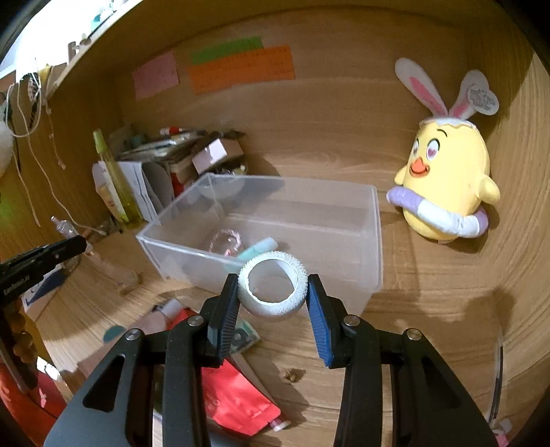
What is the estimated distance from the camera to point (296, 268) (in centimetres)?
11.5

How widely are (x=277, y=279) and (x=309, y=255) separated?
149mm

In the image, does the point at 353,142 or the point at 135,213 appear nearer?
the point at 353,142

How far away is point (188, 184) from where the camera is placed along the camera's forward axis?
377mm

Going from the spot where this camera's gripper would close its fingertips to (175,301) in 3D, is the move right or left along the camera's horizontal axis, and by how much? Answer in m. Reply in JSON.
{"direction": "left", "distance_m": 0.108}

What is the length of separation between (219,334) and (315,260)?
205 millimetres

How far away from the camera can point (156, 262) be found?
244 mm

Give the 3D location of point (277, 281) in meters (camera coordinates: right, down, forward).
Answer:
(0.004, 0.033, 0.129)

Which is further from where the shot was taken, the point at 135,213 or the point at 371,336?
the point at 135,213

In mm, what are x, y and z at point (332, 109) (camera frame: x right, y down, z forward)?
(103, -201, 306)

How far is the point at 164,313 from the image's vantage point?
0.641 feet

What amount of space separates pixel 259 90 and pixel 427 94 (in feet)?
0.925

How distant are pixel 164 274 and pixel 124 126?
1.353 feet

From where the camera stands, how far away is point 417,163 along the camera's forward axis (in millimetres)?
225

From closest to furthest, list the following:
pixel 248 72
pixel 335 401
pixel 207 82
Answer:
pixel 335 401 < pixel 248 72 < pixel 207 82

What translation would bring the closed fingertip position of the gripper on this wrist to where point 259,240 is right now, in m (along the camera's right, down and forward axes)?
(-0.018, -0.020, 0.174)

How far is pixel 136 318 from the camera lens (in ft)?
0.700

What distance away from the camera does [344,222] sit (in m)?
0.295

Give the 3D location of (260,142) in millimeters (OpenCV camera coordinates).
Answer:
(-20, -165, 385)

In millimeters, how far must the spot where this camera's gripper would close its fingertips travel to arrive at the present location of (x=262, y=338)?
94

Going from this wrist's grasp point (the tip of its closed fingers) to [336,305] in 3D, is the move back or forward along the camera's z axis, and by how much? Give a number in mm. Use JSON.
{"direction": "back", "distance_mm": 40}

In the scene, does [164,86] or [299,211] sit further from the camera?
[164,86]

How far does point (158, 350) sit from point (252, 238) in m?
0.249

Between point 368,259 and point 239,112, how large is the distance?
1.103ft

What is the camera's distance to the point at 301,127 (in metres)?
0.344

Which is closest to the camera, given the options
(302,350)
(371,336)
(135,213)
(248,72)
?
(371,336)

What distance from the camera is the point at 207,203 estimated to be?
13.09 inches
